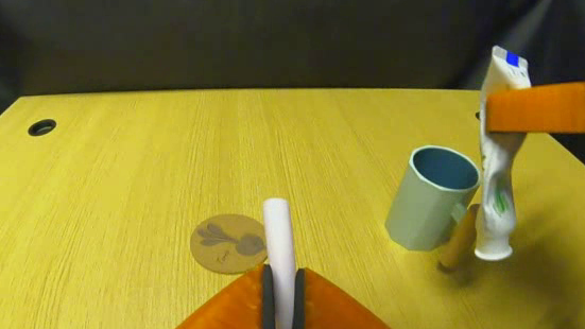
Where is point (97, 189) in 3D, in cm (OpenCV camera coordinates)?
(-22.5, 3.8, 34.7)

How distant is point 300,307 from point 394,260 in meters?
0.218

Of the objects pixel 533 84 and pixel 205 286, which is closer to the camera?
pixel 205 286

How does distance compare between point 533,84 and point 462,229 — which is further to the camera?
point 533,84

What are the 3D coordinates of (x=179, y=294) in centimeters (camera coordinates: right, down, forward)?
(-9.1, 12.3, 25.0)

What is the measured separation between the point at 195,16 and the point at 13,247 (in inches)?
19.17

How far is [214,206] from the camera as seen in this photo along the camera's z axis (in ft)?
1.124

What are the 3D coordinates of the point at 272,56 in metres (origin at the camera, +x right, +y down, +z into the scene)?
(-0.038, -0.228, 0.606)

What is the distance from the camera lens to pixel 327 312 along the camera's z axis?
0.358ft

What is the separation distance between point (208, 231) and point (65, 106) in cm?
42.9

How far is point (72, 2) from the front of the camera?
1.374 feet

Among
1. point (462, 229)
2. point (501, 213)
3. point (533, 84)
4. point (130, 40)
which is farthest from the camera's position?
point (533, 84)

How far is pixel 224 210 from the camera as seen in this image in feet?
1.113

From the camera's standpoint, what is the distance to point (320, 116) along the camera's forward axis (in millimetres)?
538

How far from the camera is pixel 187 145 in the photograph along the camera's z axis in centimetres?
43.3

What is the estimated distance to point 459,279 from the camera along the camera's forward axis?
0.281m

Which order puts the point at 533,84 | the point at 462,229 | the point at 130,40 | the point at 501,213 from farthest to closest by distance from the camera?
1. the point at 533,84
2. the point at 130,40
3. the point at 462,229
4. the point at 501,213

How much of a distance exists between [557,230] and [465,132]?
0.260 m

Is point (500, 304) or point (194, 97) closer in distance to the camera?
point (500, 304)

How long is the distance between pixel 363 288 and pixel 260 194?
0.159m

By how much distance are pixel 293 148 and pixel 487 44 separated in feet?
1.905

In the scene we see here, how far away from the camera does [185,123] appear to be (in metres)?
0.481

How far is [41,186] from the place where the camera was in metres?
0.341
